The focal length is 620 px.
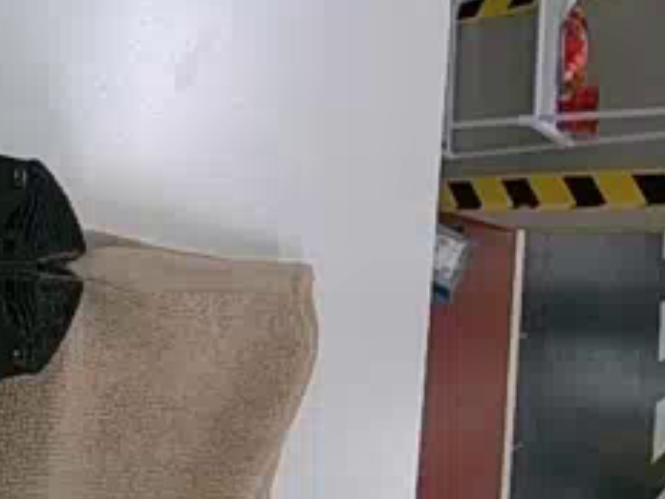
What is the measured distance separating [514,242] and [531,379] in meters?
0.724

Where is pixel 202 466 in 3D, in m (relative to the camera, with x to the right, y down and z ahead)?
(-0.058, 0.095, 0.267)

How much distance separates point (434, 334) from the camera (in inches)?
89.00

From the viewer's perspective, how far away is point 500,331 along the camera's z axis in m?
2.752

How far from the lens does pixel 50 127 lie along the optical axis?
8.79 inches

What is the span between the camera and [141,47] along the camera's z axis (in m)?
0.255

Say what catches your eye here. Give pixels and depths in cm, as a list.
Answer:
- towel [141, 428]: 24.8 cm

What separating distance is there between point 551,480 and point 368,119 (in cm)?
347.2

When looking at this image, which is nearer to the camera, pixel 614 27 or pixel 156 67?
pixel 156 67

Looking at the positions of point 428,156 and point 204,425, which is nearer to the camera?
point 204,425

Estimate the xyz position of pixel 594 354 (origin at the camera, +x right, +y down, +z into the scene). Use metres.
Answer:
(1.653, 0.666, 4.027)

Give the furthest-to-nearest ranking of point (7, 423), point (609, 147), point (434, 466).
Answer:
1. point (434, 466)
2. point (609, 147)
3. point (7, 423)

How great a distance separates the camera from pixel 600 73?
186.5 cm

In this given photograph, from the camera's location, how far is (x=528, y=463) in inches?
121.24

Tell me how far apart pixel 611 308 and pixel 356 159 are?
4.428 m

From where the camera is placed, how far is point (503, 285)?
2.761 m

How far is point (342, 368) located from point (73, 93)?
220 mm

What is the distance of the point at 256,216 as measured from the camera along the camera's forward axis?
31.4 centimetres
